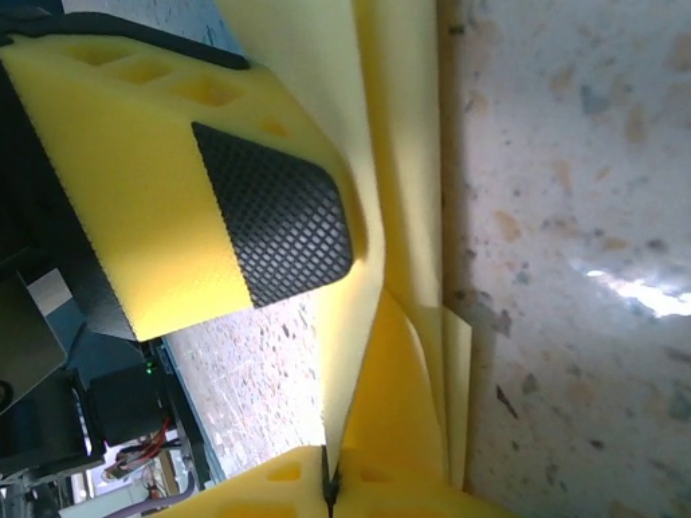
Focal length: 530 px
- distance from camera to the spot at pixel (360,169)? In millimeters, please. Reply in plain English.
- From the viewpoint of this photo, the spot at pixel (360,169) is 68 mm away.
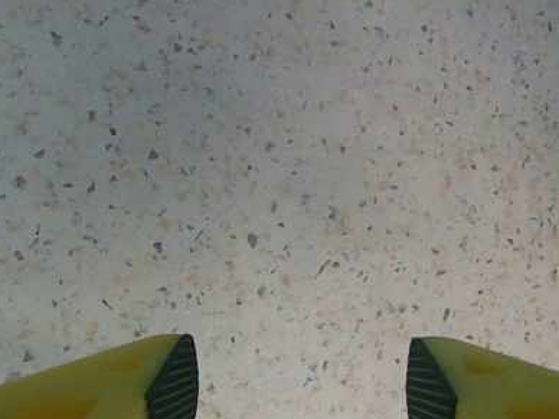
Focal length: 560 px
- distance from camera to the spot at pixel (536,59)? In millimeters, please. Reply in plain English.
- From the viewpoint of this photo, the spot at pixel (536,59) is 200 mm away.
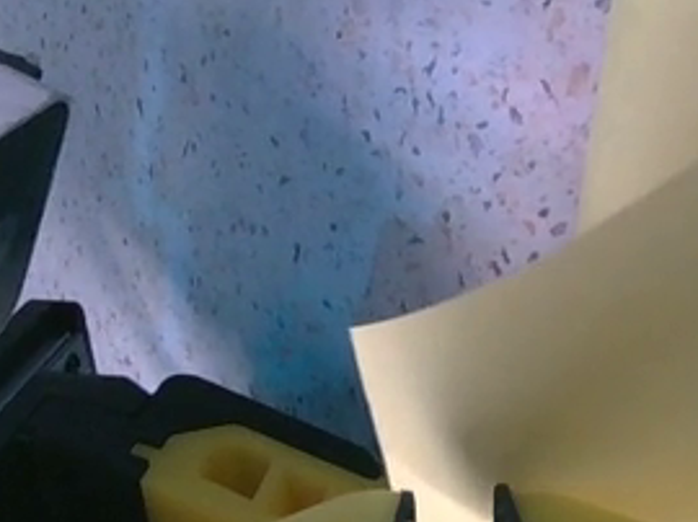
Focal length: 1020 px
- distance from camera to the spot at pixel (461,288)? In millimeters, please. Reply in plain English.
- From the viewpoint of this photo, the spot at pixel (461,288) is 160 mm away.
